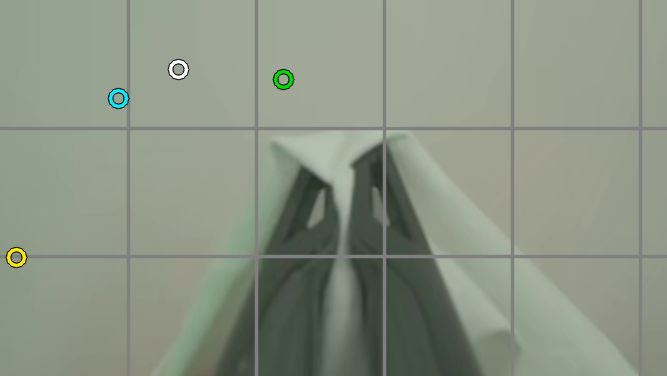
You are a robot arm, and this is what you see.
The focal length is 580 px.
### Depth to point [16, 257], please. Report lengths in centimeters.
24.0

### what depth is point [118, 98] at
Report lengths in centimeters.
28.4

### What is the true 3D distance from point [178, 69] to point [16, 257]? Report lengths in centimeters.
11.7

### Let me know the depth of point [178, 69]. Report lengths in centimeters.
29.3

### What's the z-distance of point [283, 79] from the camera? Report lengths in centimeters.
30.2

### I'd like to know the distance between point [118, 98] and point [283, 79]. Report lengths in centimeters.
8.4

